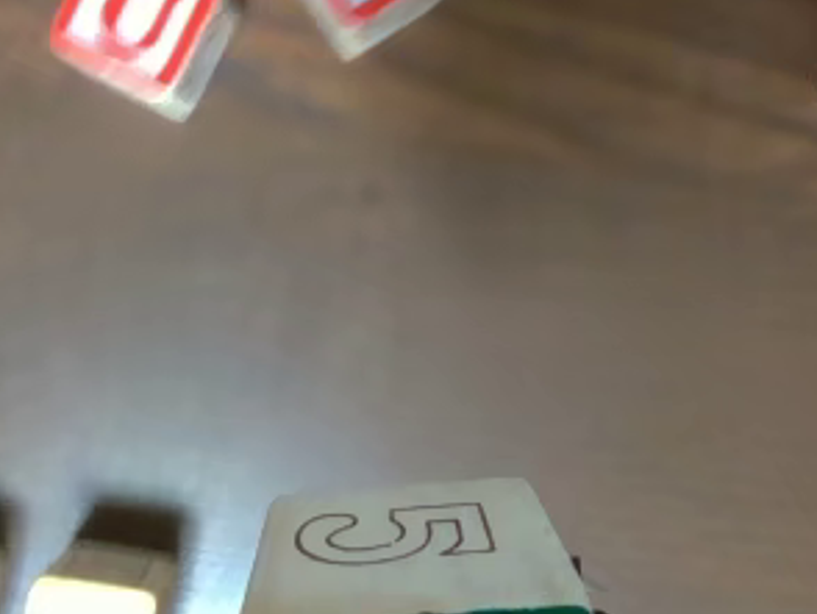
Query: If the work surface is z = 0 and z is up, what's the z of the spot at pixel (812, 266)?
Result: 0.0 centimeters.
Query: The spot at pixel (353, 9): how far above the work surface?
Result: 3.1 centimeters.
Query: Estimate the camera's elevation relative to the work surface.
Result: 24.3 centimeters.
